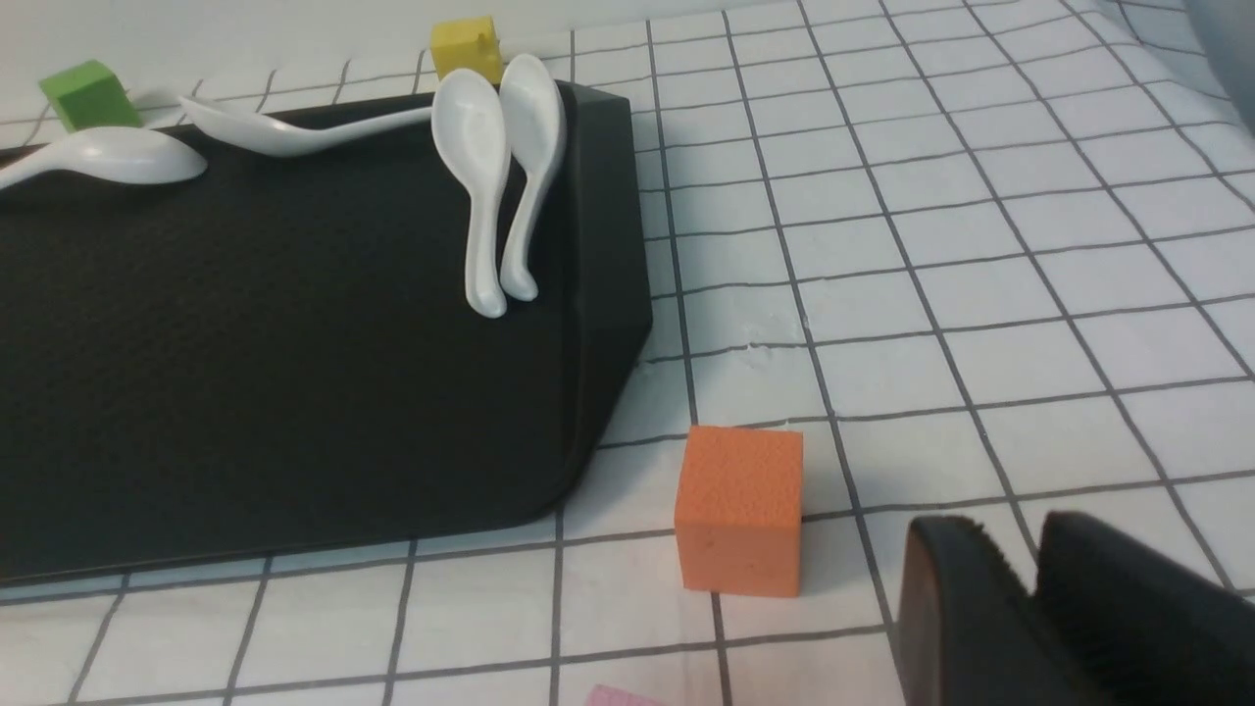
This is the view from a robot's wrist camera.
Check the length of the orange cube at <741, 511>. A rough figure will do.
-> 5 centimeters.
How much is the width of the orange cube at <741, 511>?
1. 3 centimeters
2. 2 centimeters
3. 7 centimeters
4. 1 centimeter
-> 1.
